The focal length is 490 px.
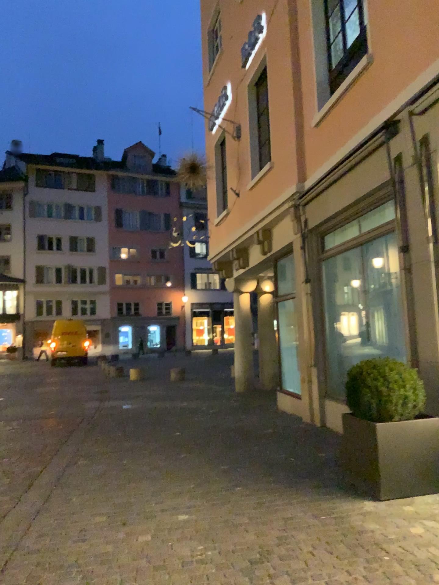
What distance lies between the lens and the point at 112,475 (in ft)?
15.8

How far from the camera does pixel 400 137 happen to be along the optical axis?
456cm

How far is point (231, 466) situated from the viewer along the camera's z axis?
16.2ft

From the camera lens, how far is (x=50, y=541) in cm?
332

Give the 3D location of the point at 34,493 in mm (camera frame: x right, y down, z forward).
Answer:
(-1643, 1851, 4348)

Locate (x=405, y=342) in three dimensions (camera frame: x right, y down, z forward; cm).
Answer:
(179, 54, 468)

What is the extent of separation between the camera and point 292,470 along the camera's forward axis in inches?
182

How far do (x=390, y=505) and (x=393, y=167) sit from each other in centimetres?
300

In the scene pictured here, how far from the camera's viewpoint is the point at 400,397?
394 cm

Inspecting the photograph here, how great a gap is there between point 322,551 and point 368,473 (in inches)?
43.9

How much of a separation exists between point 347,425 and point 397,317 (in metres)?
1.24

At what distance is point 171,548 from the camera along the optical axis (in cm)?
306

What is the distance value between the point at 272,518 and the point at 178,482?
1280 millimetres

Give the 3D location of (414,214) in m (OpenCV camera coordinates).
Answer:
(1.81, -0.66, 4.53)

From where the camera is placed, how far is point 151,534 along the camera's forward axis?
331 cm

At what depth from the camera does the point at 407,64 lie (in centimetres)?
444
